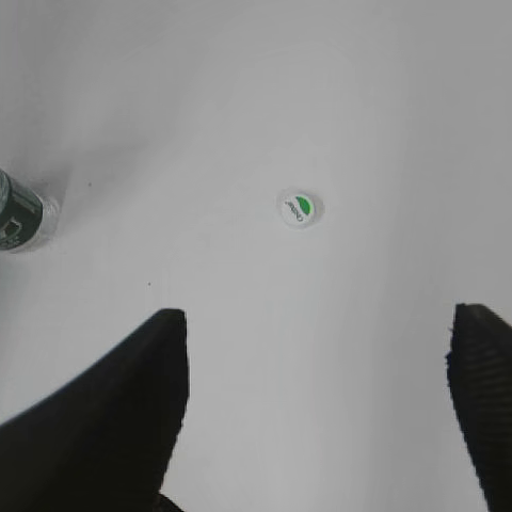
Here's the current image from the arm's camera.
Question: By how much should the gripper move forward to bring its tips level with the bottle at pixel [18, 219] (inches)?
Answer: 11.9 inches

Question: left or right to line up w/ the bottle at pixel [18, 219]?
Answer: Left

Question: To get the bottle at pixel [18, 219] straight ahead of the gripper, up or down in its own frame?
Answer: Down

